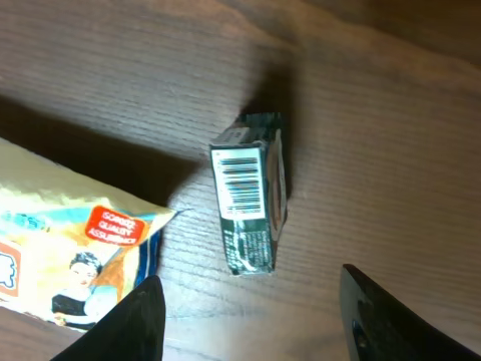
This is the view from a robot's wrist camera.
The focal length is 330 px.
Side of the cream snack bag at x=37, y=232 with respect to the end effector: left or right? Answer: Left
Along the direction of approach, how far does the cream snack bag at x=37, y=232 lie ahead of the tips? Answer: Approximately 2.7 inches
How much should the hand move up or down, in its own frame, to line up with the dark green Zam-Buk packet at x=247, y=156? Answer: 1.1 inches up
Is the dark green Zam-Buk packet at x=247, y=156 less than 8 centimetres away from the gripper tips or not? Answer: Yep
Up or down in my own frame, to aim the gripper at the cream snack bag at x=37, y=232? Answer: Down
